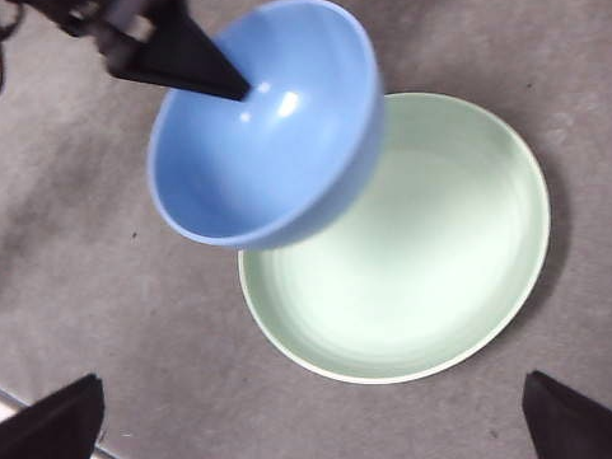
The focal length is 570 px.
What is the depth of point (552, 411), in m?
0.11
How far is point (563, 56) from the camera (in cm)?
38.9
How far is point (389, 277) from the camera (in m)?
0.37
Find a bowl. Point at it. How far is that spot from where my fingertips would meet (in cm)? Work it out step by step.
Where the fingertips would meet: at (317, 391), depth ~ 12.3 cm
Bowl: at (266, 143), depth ~ 34.3 cm
Forward = object depth - fingertip depth = 34.3 - 12.3 = 22.0 cm
Right of the fingertips ~ -2.9 cm
Down from the fingertips ~ -9.6 cm
Straight-line distance = sqrt(forward**2 + right**2 + down**2) = sqrt(22.0**2 + (-2.9)**2 + (-9.6)**2) = 24.2 cm
